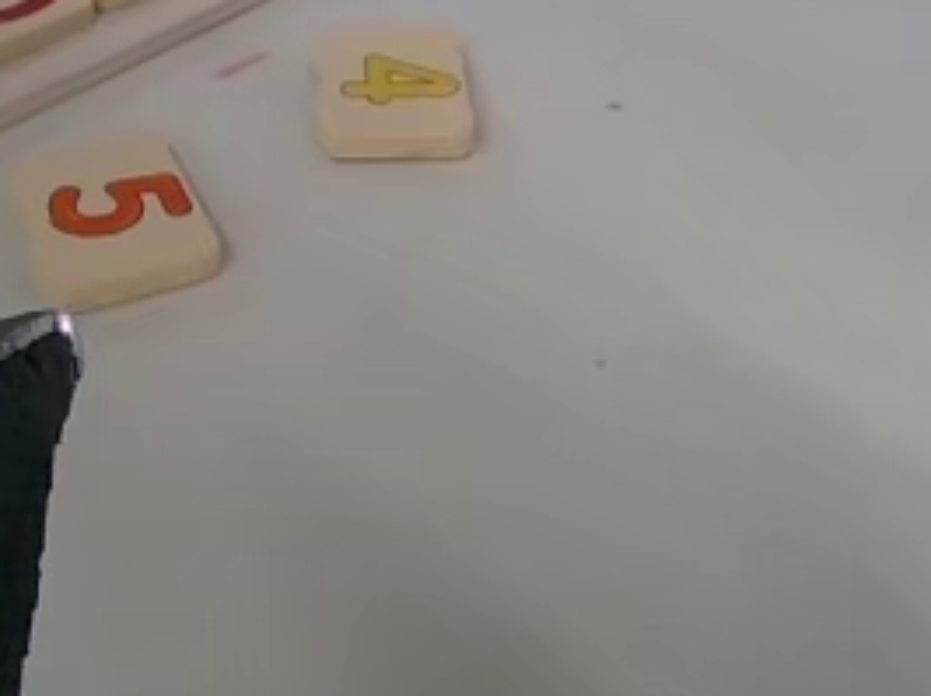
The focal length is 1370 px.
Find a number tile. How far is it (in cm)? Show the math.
Position in the image: (117, 222)
Edges: (30, 243), (196, 199)
Span in the image = sqrt((196 - 30)^2 + (243 - 199)^2) = 172 px
True span ≈ 2.6 cm
Distance = focal length * true span / span in the image = 1370 * 2.6 / 172 = 20.7 cm
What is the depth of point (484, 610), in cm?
16.5
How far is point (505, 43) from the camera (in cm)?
25.9
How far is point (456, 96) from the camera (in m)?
0.239
